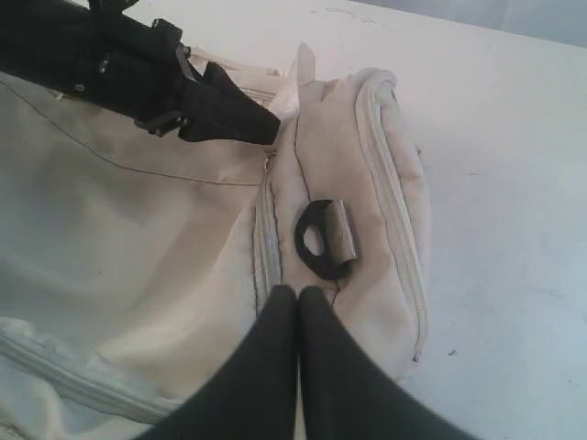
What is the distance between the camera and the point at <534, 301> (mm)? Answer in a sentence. From the lens, the point at <534, 301> is about 391 mm away.
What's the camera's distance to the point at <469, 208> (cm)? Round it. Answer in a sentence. The z-distance from the camera to the point at <469, 208> is 44 cm.
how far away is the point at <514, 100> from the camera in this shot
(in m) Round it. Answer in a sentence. Looking through the camera, the point at <514, 100> is about 0.52 m away.
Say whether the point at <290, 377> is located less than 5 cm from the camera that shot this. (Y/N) N.
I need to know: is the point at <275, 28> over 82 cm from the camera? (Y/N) N.
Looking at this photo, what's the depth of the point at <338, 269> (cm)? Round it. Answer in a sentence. The range from the camera to the point at <338, 269> is 30 cm.
